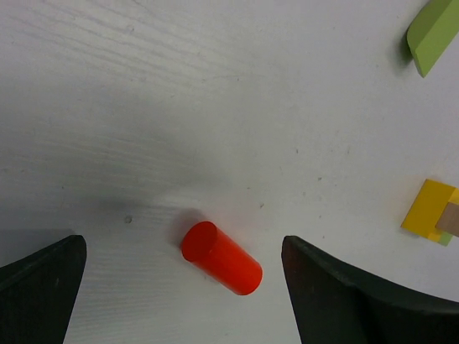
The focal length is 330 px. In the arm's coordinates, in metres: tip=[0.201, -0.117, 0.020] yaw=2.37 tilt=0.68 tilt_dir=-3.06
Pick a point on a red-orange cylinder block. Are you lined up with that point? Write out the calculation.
Red-orange cylinder block: at (206, 247)
Spot straight below the gripper: (156, 233)
Offset right in the image ≈ 0.020 m
Offset up in the image ≈ -0.005 m
Image right, in the arm's axes = (cos(yaw), sin(yaw)) = (cos(2.37), sin(2.37)) = (-0.717, 0.697)
Image up, in the arm's axes = (-sin(yaw), cos(yaw)) = (-0.697, -0.717)
Move = offset right × image right + offset up × image up = 0.020 × (-0.717, 0.697) + (-0.005) × (-0.697, -0.717) = (-0.011, 0.018) m
Goal = tip + move = (0.201, -0.117) + (-0.011, 0.018) = (0.190, -0.099) m
Distance to move = √((-0.011)² + 0.018²) = 0.021 m
Lined up (within 0.02 m)? 0.021 ≥ 0.02, so no
